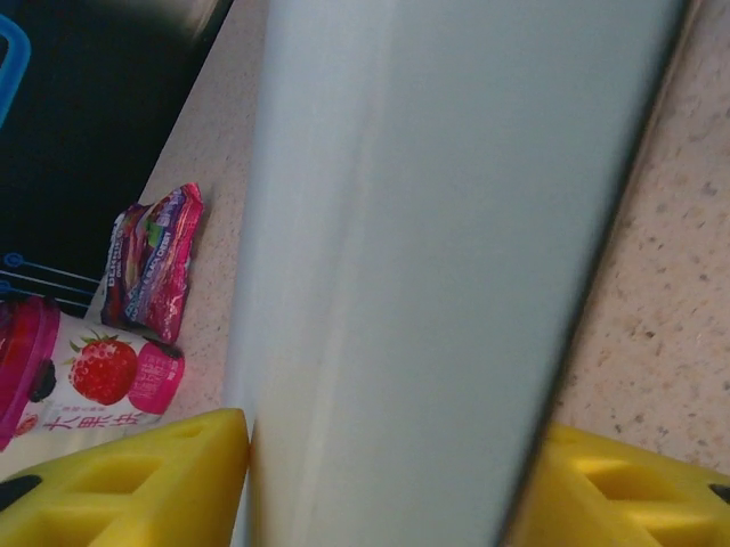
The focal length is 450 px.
pixel x=233, y=320 depth (from camera) (mm) = 301
pixel x=686, y=105 camera distance (mm) = 145
estimated depth of pixel x=633, y=290 (mm) = 140
pixel x=98, y=275 minus pixel x=718, y=372 depth (mm) = 455
farther item, pixel x=634, y=406 vs pixel x=56, y=140 = pixel x=56, y=140
